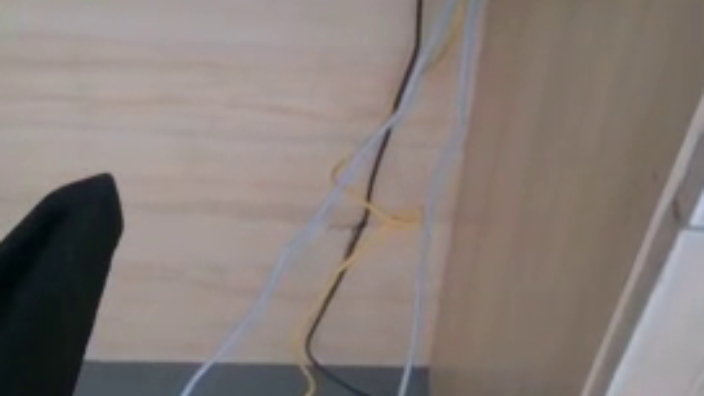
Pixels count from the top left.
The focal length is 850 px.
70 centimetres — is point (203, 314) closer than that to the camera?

Nope.

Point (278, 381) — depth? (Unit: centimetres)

It's about 112.3 centimetres away.

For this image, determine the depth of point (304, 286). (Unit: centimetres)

Point (304, 286) sits about 104.9 centimetres away.

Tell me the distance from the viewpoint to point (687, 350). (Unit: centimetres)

40.3 centimetres or so.

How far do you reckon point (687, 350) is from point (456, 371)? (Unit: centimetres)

Just about 48.3 centimetres.

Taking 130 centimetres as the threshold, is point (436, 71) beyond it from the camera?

Nope.

